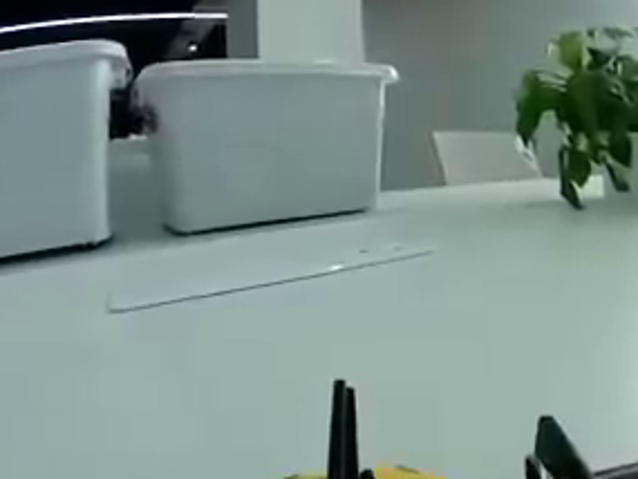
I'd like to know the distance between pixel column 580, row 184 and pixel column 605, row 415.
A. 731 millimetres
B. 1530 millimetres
A
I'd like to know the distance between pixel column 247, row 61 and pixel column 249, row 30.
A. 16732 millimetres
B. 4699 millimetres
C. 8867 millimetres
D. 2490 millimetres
D
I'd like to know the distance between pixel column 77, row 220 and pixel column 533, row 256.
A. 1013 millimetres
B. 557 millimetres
B
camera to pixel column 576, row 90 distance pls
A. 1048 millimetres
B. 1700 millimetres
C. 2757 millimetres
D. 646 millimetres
D
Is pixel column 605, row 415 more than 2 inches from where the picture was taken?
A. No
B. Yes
B
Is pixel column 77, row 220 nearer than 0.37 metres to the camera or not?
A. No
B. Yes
A
